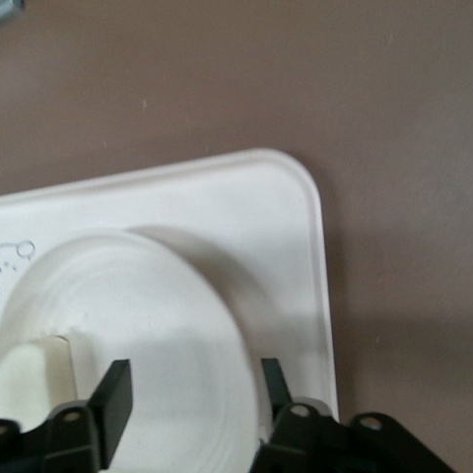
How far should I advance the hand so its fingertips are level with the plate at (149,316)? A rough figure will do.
9cm
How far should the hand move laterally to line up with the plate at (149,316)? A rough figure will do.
4cm to the left
